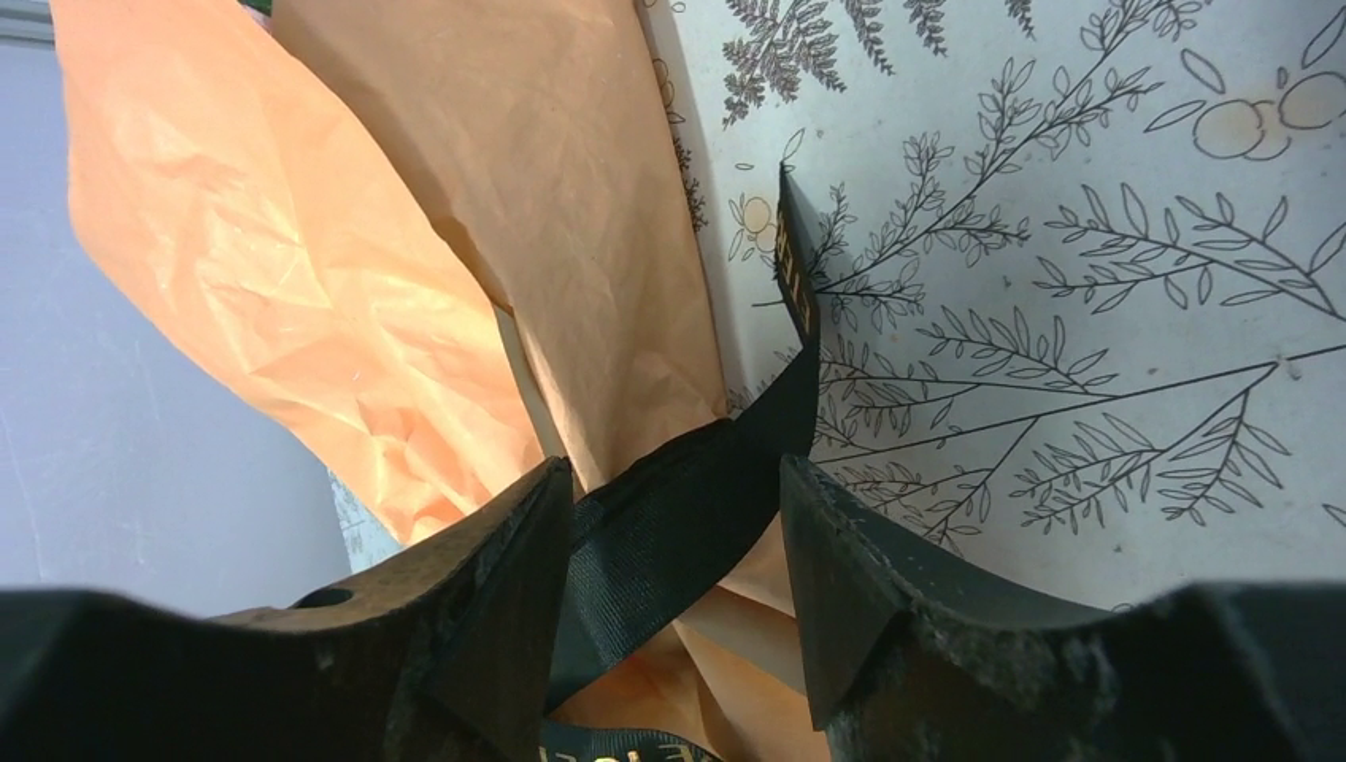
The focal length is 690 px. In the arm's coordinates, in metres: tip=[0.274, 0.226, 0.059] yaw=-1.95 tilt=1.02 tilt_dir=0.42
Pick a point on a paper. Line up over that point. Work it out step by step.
Paper: at (249, 218)
Where the gripper would land: (686, 469)
Error right in the image ≈ -0.115 m
Error up in the image ≈ 0.055 m
Image right, in the arm's axes = (cos(yaw), sin(yaw)) = (cos(-1.95), sin(-1.95)) = (-0.370, -0.929)
Image up, in the arm's axes = (-sin(yaw), cos(yaw)) = (0.929, -0.370)
Move = error right · image right + error up · image up = -0.115 · (-0.370, -0.929) + 0.055 · (0.929, -0.370) = (0.094, 0.086) m
New position = tip + move = (0.274, 0.226) + (0.094, 0.086) = (0.368, 0.312) m
Distance to move = √(0.094² + 0.086²) = 0.127 m
Lined up before the move (within 0.02 m)? 0.127 ≥ 0.02, so no
